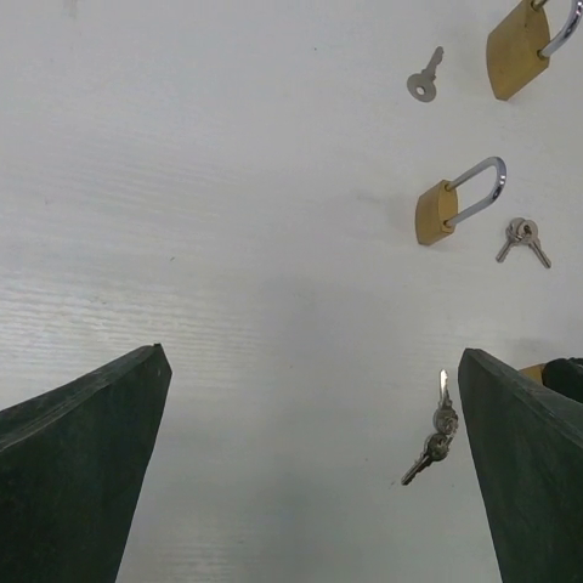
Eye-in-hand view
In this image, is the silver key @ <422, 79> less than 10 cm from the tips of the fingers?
Nope
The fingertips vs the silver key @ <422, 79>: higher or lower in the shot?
Lower
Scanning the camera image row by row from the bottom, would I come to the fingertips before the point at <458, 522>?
Nope
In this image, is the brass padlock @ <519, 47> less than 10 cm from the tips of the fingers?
Nope
